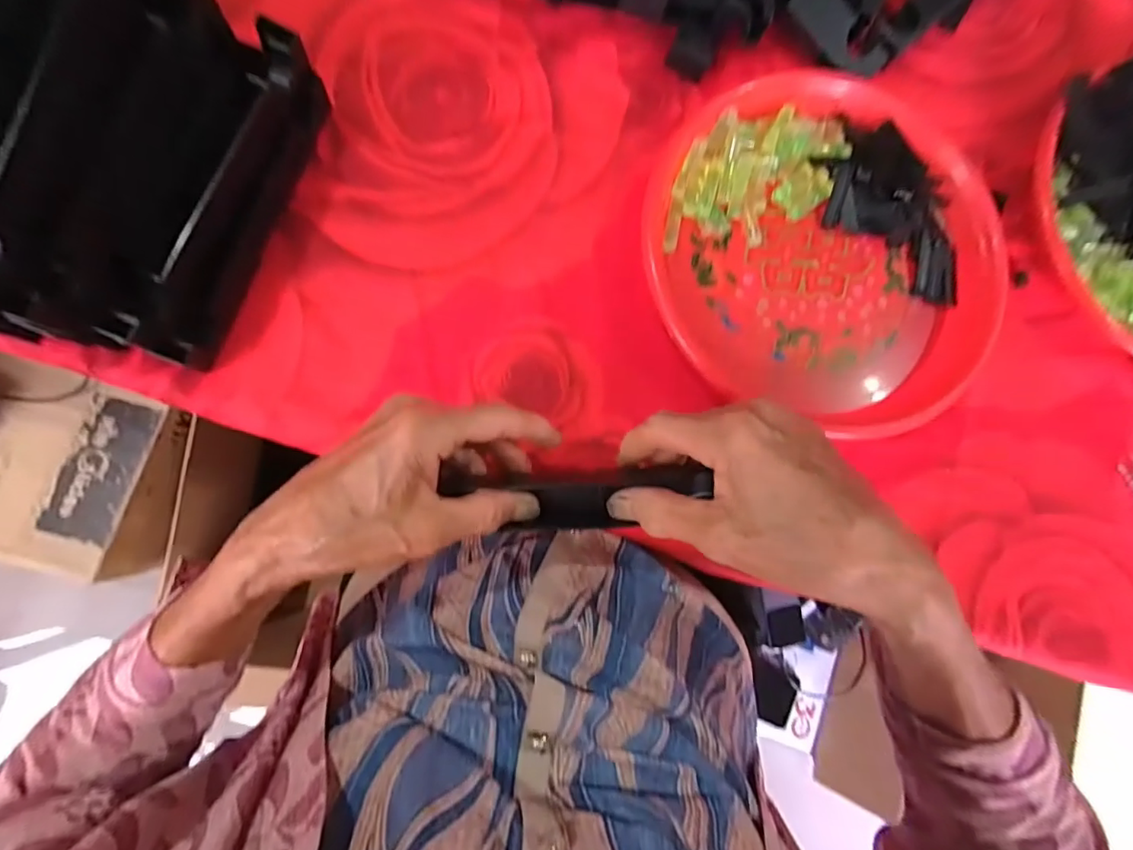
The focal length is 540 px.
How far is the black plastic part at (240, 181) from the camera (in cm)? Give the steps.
Endpoints: (301, 43), (173, 362)
Real size ≈ 20.6 cm
Size in pixels = √((301 − 173)² + (362 − 43)²) = 344 px
Depth = focal length × real size / size in pixels = 540 × 20.6 / 344 = 32.3 cm
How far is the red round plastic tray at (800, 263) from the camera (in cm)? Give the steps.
Endpoints: (832, 74), (832, 437)
Real size ≈ 25.3 cm
Size in pixels = 437 − 74 = 363 px
Depth = focal length × real size / size in pixels = 540 × 25.3 / 363 = 37.6 cm
